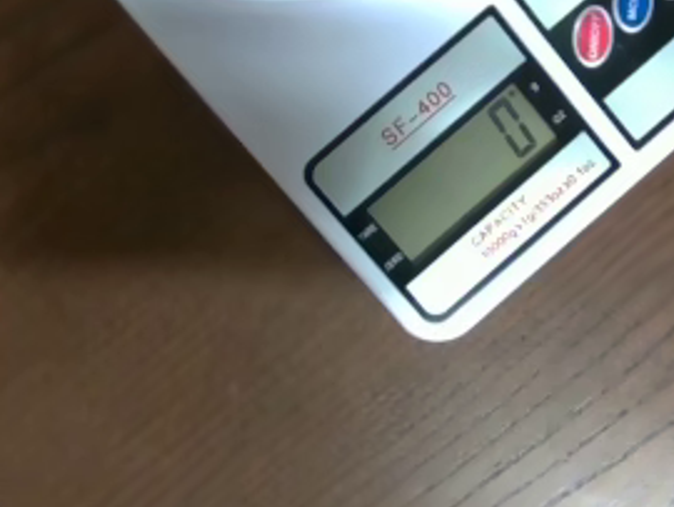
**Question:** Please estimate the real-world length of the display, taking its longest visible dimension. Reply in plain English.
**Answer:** Estimated 5.1 centimetres.

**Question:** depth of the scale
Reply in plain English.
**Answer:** Around 21.3 centimetres.

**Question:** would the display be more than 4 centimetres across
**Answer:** no

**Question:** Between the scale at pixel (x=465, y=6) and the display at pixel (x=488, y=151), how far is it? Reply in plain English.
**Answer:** Straight line: 3.8 centimetres.

